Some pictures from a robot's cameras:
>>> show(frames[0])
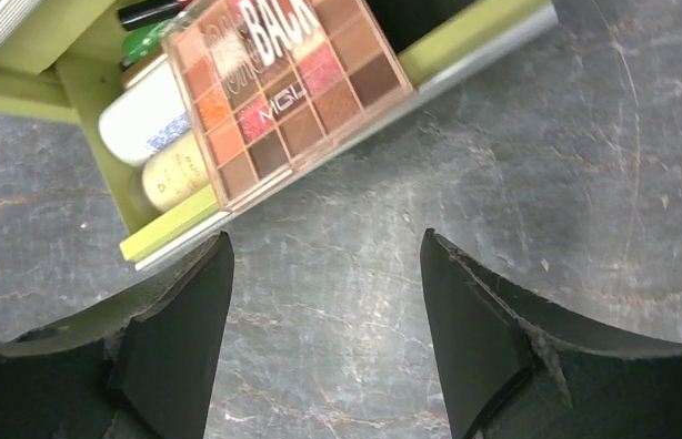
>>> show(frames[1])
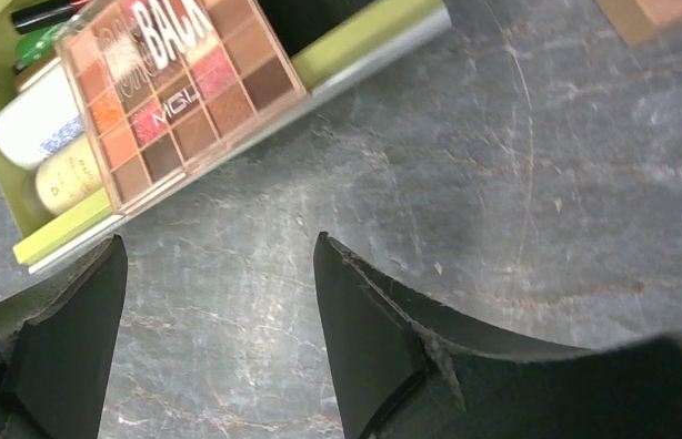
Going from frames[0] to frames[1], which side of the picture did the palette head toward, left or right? Left
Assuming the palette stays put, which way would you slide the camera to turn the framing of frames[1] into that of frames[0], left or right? Left
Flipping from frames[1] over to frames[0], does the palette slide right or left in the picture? Right
